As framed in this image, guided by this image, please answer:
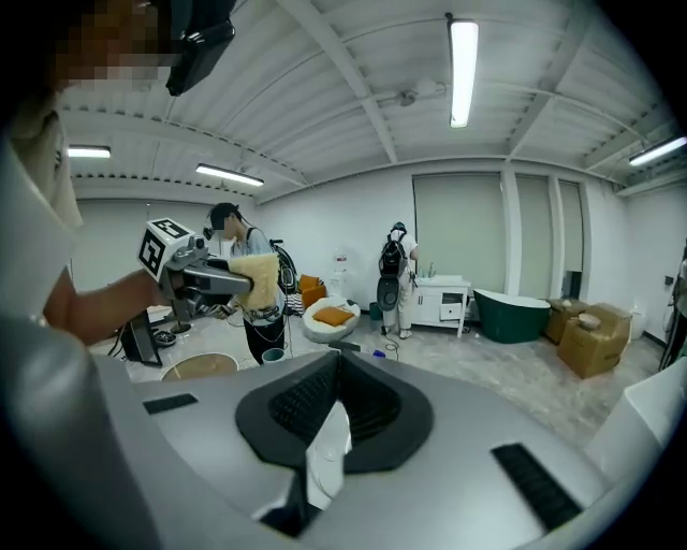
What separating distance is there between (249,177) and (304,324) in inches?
102.50

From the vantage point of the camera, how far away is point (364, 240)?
298.8 centimetres

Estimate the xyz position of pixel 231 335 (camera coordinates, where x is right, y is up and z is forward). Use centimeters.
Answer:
(-182.6, -102.3, 219.5)

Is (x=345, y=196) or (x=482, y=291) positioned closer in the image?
(x=482, y=291)

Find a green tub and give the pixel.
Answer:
[515, 317]

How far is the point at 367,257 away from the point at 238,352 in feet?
8.395

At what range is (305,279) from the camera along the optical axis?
139.56 inches

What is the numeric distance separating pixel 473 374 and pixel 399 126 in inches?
122.09

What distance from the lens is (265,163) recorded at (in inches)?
91.22

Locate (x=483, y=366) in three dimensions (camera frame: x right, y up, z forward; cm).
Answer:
(151.7, -104.2, 130.7)

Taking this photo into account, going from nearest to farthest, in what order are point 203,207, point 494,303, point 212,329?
point 494,303
point 212,329
point 203,207

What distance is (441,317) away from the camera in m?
2.039

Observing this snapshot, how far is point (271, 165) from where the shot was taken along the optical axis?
2.424 meters

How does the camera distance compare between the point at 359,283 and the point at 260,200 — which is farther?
the point at 260,200

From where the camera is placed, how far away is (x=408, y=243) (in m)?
1.915

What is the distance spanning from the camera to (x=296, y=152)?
227.2 centimetres

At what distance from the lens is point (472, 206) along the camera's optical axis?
2.194 metres

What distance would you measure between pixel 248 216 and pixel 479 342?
5.690m
